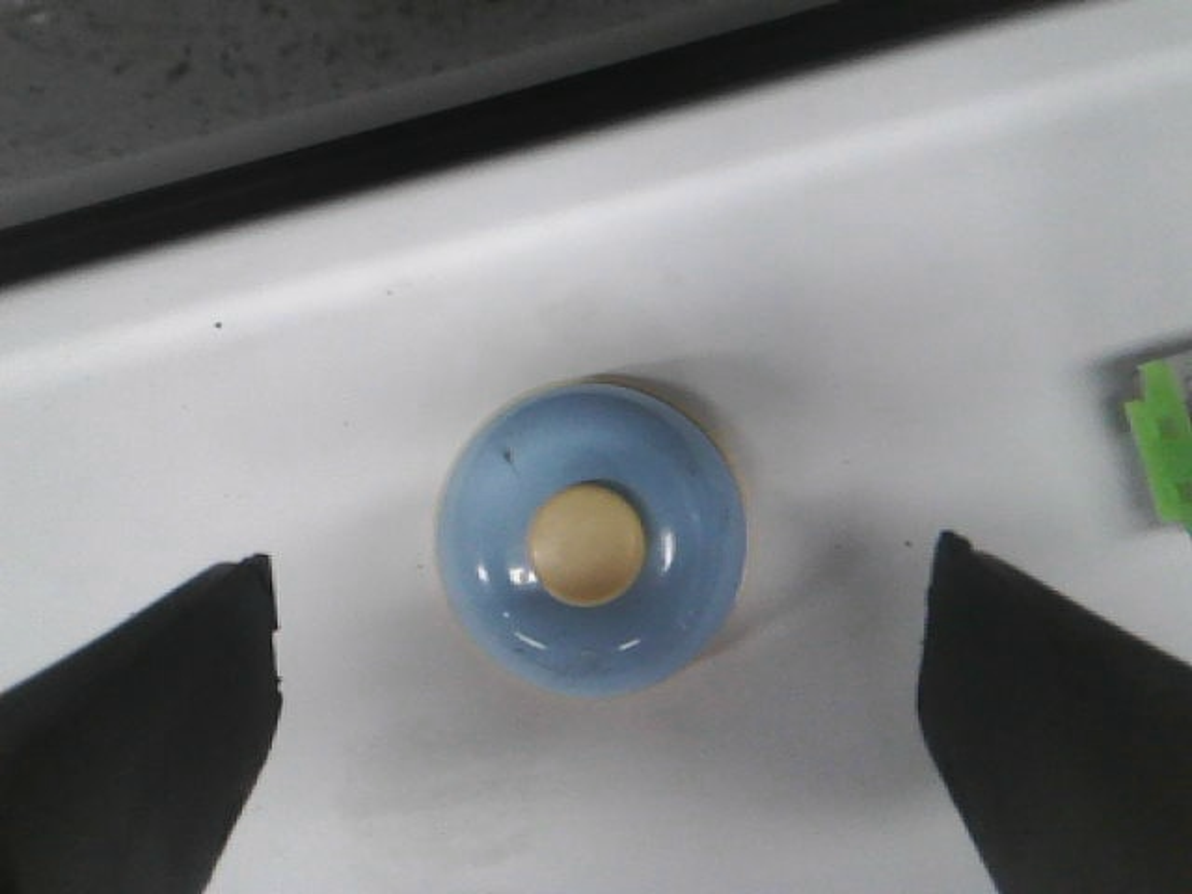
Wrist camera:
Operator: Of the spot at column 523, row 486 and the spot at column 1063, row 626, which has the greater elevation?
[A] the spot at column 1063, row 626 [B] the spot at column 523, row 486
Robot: [A] the spot at column 1063, row 626
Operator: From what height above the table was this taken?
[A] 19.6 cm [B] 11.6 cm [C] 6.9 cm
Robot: [A] 19.6 cm
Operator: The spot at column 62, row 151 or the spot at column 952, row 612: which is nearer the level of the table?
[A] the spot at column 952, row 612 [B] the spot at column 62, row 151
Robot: [B] the spot at column 62, row 151
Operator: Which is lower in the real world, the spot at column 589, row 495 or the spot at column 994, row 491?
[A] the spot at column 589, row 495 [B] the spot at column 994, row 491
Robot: [B] the spot at column 994, row 491
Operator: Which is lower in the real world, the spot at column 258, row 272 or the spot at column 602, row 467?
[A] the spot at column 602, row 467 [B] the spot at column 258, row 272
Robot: [B] the spot at column 258, row 272
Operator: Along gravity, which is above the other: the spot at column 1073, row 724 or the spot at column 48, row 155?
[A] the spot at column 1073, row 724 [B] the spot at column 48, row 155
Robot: [A] the spot at column 1073, row 724
